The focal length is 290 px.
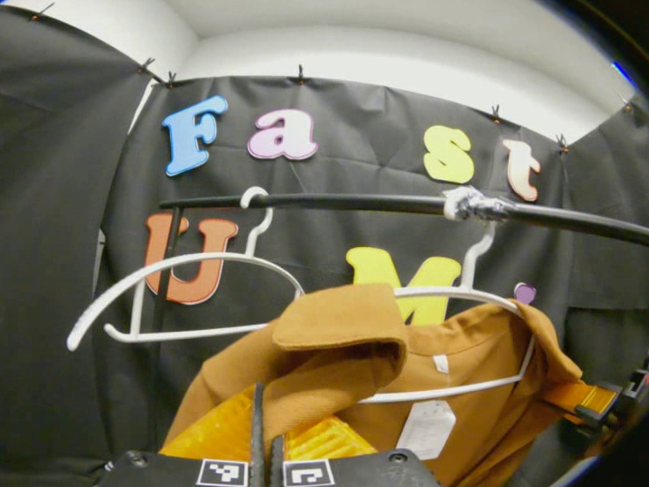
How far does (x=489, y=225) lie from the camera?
0.20m

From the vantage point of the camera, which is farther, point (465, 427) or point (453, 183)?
point (453, 183)

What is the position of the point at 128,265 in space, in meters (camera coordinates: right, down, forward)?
(-0.582, 0.067, 0.694)

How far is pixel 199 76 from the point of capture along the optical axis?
0.90 meters

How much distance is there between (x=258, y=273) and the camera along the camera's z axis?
0.73 m

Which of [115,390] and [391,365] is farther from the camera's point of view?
[115,390]

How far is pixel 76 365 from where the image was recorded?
0.54 meters

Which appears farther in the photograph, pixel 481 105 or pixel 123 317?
pixel 481 105

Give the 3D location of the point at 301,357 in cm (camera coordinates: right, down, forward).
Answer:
(-1.1, 7.2, 14.4)

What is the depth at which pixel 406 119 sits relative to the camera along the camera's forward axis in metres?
0.82

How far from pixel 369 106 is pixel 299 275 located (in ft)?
2.17

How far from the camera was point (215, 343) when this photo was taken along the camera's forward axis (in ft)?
2.23

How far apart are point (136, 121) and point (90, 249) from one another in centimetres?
55.4

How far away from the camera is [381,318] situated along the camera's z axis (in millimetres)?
132

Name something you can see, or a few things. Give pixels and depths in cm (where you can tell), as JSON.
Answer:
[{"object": "black rail", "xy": [342, 202], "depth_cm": 25.2}, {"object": "brown jacket", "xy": [483, 354], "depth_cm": 20.6}, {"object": "empty white hanger", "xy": [183, 274]}]

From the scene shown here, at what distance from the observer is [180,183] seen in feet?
2.60

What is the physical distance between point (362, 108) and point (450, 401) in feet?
3.01

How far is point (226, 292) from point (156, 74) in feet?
3.56
